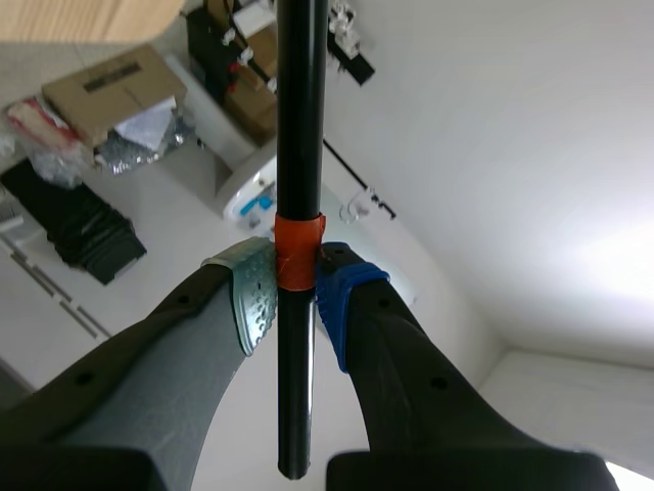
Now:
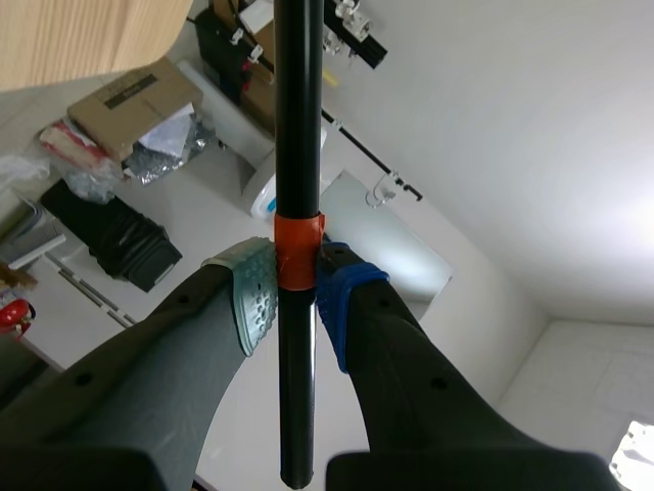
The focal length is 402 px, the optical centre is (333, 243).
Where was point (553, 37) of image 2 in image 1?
[532, 77]
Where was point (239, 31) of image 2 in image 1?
[231, 31]
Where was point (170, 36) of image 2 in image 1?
[167, 16]
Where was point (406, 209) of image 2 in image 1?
[379, 227]
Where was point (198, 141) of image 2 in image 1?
[177, 136]
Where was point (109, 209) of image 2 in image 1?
[75, 195]
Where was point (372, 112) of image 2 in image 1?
[354, 128]
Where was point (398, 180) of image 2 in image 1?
[373, 197]
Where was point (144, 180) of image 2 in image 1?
[116, 169]
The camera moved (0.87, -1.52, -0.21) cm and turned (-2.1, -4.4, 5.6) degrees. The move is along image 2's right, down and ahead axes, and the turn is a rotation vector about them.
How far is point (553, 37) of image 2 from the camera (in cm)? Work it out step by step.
Match in image 1: (532, 77)
Lens distortion: small
With the camera's turn undone = (532, 77) rotated by (2.1, 4.4, -5.6) degrees = (557, 31)
Parallax in y = 31 − 37 = -6 px, too small to triangulate
Depth ≈ 115.4 cm
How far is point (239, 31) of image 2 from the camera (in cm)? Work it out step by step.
Match in image 1: (231, 31)
Lens distortion: small
With the camera's turn undone = (231, 31) rotated by (2.1, 4.4, -5.6) degrees = (241, 26)
Parallax in y = 26 − 31 = -5 px, too small to triangulate
Depth ≈ 149.1 cm
